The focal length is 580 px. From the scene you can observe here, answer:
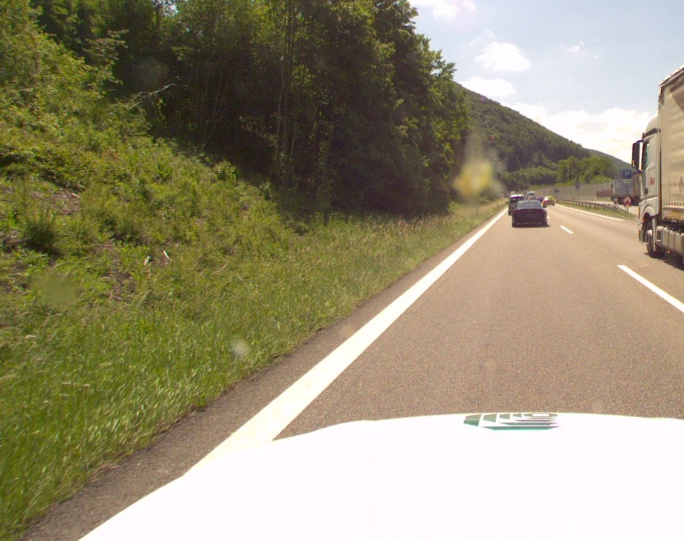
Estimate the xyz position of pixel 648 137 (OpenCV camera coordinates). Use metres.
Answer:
(7.54, -3.16, 12.75)

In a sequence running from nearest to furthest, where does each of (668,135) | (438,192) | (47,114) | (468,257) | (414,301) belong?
(414,301), (668,135), (468,257), (47,114), (438,192)

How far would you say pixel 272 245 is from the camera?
49.2 ft

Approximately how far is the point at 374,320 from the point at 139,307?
3517 mm

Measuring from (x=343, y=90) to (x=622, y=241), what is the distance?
1404 cm

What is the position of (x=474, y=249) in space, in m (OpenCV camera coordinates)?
(3.99, -0.55, 16.97)

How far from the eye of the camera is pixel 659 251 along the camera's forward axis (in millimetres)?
11924

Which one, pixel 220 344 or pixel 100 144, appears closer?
pixel 220 344

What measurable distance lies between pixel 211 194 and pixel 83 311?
1131 centimetres

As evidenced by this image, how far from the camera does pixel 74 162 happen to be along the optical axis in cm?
1590

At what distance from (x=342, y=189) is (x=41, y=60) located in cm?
1246

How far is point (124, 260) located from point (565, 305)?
7.75 meters

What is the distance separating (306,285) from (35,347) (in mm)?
3446

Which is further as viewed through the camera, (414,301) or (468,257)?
(468,257)

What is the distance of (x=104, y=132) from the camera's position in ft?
76.5

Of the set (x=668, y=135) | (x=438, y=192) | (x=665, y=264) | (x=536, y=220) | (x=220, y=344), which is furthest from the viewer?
(x=438, y=192)

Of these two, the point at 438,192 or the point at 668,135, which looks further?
the point at 438,192

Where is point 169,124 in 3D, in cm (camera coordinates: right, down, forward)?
(-811, -728, 3161)

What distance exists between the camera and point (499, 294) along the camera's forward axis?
9038 millimetres

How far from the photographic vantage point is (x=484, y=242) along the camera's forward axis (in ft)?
64.7

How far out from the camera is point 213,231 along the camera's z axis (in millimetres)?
15947

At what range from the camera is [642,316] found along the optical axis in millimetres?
6731

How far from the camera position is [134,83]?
100ft
